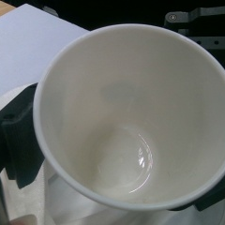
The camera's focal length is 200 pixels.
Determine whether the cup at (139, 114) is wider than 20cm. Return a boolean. False
